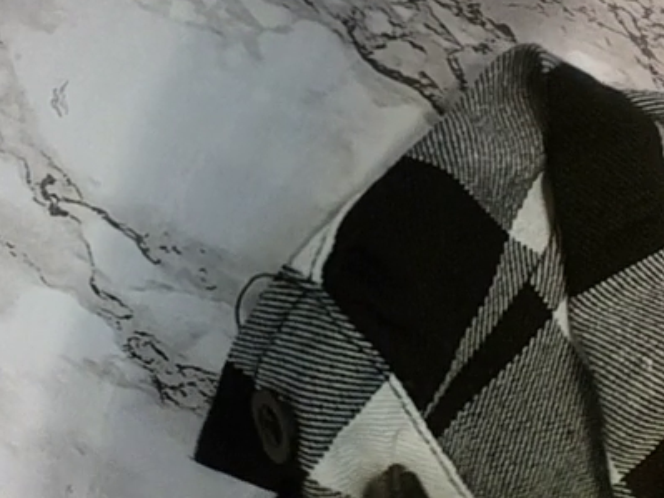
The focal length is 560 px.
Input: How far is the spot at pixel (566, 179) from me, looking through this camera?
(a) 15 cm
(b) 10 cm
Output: (b) 10 cm
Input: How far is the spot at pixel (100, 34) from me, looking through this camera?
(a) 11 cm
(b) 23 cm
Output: (a) 11 cm
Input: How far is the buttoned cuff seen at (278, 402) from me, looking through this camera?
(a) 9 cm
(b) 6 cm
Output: (a) 9 cm
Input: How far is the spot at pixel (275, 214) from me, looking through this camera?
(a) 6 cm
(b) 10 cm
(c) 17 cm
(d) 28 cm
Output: (b) 10 cm
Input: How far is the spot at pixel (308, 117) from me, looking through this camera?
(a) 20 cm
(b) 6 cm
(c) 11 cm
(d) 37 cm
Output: (c) 11 cm
